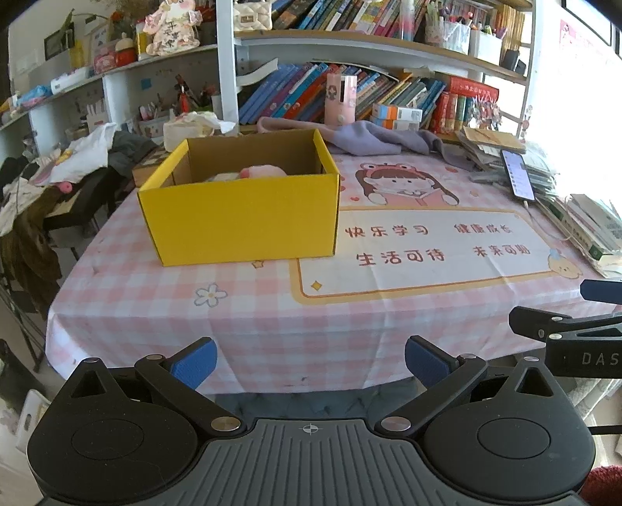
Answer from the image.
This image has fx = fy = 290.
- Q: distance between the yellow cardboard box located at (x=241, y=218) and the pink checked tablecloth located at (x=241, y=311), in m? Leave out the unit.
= 0.107
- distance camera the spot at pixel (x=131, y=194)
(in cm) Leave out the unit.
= 53.6
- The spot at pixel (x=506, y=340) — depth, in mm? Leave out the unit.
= 386
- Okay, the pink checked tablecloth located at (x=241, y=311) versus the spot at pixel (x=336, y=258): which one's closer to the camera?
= pink checked tablecloth located at (x=241, y=311)
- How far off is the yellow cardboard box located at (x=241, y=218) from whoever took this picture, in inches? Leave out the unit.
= 12.9
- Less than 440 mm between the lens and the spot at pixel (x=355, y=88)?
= nope
